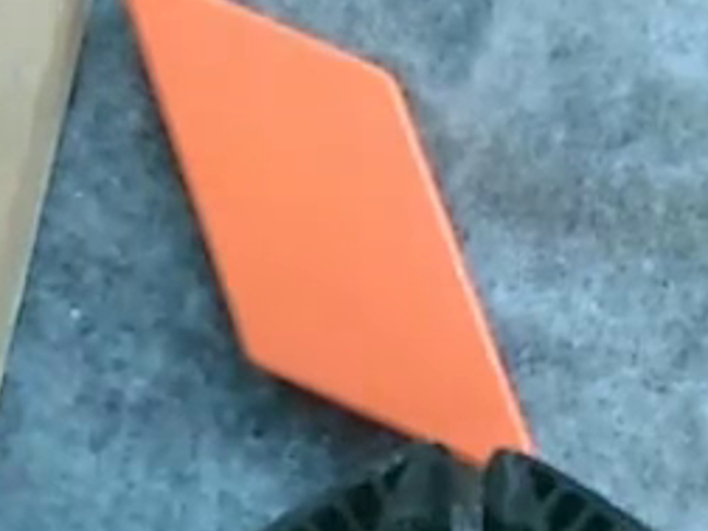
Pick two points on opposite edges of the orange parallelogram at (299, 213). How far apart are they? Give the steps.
Real size: about 2.5 cm
Endpoints: (207, 247), (428, 166)
Size in pixels = sqrt((428 - 207)^2 + (247 - 166)^2) = 235 px
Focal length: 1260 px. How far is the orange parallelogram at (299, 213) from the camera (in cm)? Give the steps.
Depth = focal length * real size / size in pixels = 1260 * 2.5 / 235 = 13.4 cm
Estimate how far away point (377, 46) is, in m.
0.15
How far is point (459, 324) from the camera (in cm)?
13.5
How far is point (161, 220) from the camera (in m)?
0.14
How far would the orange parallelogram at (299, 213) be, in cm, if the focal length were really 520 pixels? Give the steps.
Depth = focal length * real size / size in pixels = 520 * 2.5 / 235 = 5.5 cm
